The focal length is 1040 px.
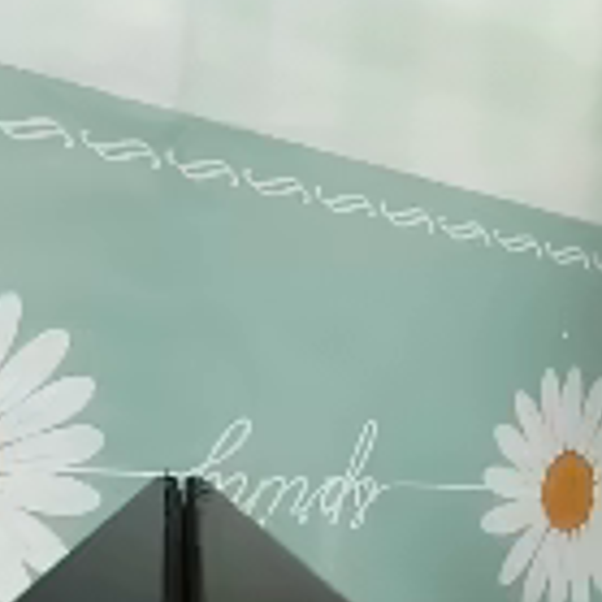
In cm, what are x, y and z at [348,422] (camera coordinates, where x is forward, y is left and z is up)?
(42.4, -1.9, -4.9)

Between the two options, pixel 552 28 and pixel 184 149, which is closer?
pixel 184 149

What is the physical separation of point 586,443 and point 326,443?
0.161 meters

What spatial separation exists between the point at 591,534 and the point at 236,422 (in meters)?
0.217

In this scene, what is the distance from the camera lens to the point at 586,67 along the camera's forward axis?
20.70 inches

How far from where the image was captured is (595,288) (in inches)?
20.66

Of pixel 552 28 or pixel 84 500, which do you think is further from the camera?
pixel 552 28

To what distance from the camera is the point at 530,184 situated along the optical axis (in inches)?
19.64

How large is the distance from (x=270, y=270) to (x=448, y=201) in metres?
0.102

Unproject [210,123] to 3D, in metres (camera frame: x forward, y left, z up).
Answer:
(0.389, 0.034, 0.066)

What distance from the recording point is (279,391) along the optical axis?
0.403 meters

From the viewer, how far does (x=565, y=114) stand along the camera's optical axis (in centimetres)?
51.5

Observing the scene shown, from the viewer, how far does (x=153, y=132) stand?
0.374m

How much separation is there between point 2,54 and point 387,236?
178 mm

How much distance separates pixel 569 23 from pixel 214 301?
245mm

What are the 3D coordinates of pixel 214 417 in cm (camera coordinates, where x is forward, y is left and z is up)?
(38.3, 3.2, -4.3)

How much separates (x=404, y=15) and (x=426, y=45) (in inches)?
0.65

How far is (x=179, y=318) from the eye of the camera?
37.6cm

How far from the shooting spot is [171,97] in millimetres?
379

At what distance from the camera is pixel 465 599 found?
46.0 centimetres
